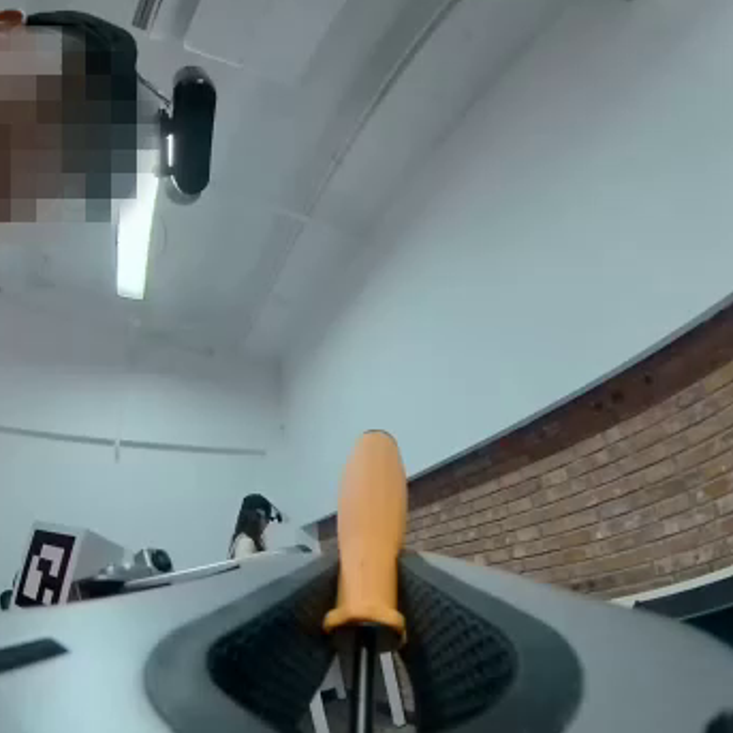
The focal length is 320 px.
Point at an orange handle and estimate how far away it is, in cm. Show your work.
Position in the image: (375, 477)
Opposite edges: (338, 535), (402, 536)
Span in pixels = √((402 − 338)² + (536 − 535)²) = 64 px
Actual span ≈ 2.2 cm
Depth = focal length × actual span ÷ span in pixels = 320 × 2.2 ÷ 64 = 11.0 cm
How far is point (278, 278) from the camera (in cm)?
253.5
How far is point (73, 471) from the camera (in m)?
1.925
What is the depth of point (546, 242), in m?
1.132
